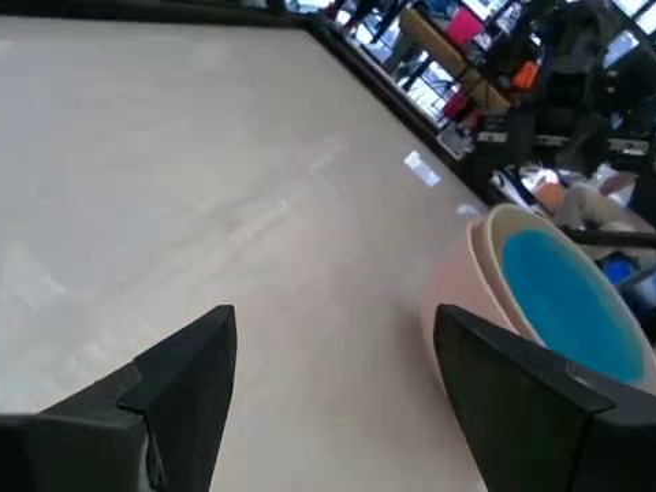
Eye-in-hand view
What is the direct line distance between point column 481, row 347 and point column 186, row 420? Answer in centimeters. about 5.5cm
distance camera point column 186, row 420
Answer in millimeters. about 70mm
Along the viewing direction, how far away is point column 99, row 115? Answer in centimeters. about 29.9cm
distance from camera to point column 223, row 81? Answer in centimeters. about 45.3cm
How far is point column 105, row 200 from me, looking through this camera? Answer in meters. about 0.256m
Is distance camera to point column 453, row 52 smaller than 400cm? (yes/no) yes
